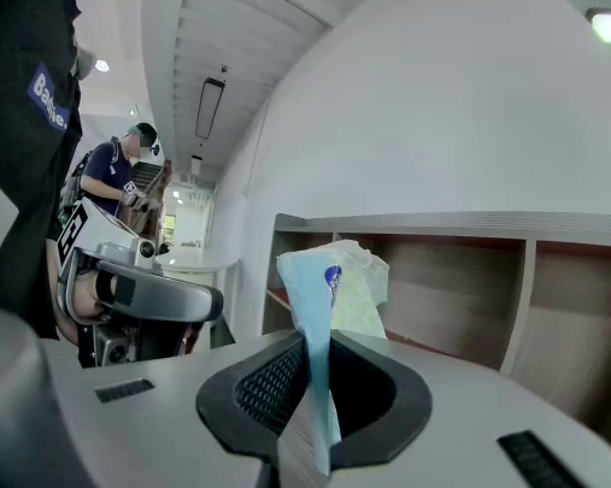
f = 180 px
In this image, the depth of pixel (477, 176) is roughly 25 cm.
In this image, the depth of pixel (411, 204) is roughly 37 cm.
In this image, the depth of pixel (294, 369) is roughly 9 cm.
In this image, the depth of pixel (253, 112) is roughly 188 cm.
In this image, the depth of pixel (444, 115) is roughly 30 cm.
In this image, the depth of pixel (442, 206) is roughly 31 cm.
